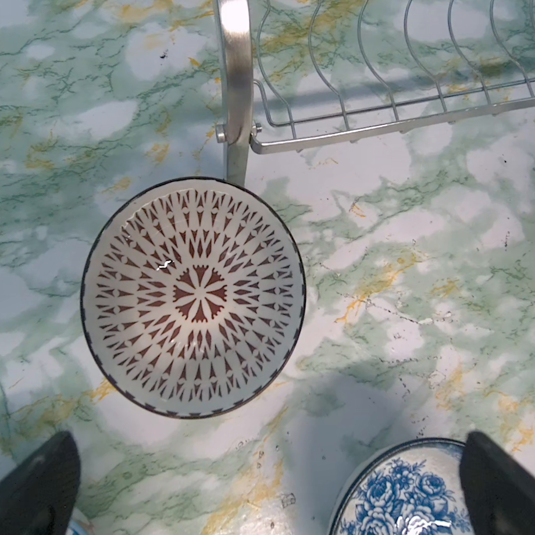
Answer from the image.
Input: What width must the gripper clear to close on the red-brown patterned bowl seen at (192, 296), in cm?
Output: around 11.6 centimeters
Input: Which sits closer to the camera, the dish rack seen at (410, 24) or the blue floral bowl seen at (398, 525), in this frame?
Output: the blue floral bowl
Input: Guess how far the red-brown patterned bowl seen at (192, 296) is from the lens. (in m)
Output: around 0.246 meters
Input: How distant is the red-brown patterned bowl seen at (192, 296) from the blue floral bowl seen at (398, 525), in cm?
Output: around 18.3 centimeters
